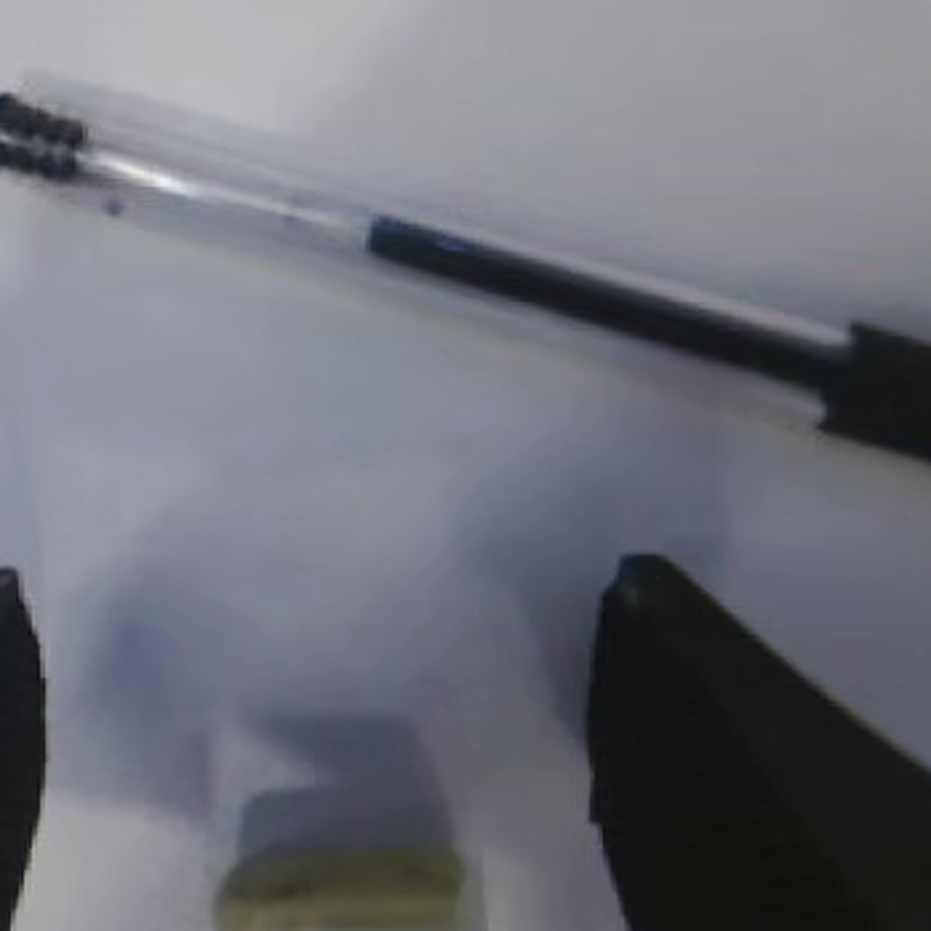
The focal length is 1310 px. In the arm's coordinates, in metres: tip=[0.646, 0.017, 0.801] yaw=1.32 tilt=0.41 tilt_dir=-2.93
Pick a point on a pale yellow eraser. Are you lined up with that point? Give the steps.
Pale yellow eraser: pixel (342, 924)
Where the gripper would land: (320, 582)
Gap right in the image ~ 0.005 m
Gap up in the image ~ -0.027 m
Image right, in the arm's axes = (cos(yaw), sin(yaw)) = (cos(1.32), sin(1.32)) = (0.248, 0.969)
Image up, in the arm's axes = (-sin(yaw), cos(yaw)) = (-0.969, 0.248)
Move = gap right * image right + gap up * image up = 0.005 * (0.248, 0.969) + (-0.027) * (-0.969, 0.248) = (0.027, -0.002) m
New position = tip + move = (0.646, 0.017) + (0.027, -0.002) = (0.673, 0.015) m
Distance to move = sqrt(0.027**2 + (-0.002)**2) = 0.027 m
Lined up (within 0.02 m)? 0.027 >= 0.02, so no
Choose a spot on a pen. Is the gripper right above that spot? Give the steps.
Pen: pixel (529, 286)
Where the gripper would land: (320, 582)
Gap right in the image ~ 0.020 m
Gap up in the image ~ 0.029 m
Image right, in the arm's axes = (cos(yaw), sin(yaw)) = (cos(1.32), sin(1.32)) = (0.248, 0.969)
Image up, in the arm's axes = (-sin(yaw), cos(yaw)) = (-0.969, 0.248)
Move = gap right * image right + gap up * image up = 0.020 * (0.248, 0.969) + 0.029 * (-0.969, 0.248) = (-0.023, 0.027) m
New position = tip + move = (0.646, 0.017) + (-0.023, 0.027) = (0.623, 0.044) m
Distance to move = sqrt((-0.023)**2 + 0.027**2) = 0.035 m
Lined up (within 0.02 m)? 0.035 >= 0.02, so no
